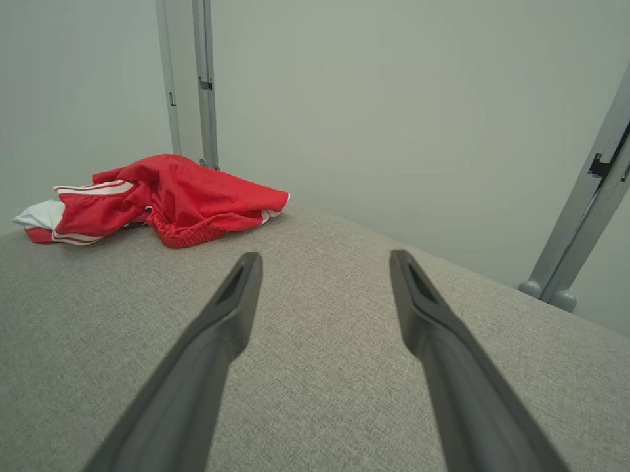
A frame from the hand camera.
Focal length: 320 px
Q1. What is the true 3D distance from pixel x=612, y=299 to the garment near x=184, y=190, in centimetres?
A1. 72.7 centimetres

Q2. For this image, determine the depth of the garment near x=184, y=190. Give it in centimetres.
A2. 38.1 centimetres

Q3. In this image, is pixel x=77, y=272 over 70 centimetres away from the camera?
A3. No

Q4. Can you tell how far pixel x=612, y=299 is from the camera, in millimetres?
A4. 561 millimetres

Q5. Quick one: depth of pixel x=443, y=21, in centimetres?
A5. 54.9 centimetres

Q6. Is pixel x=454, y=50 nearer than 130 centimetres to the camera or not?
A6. Yes

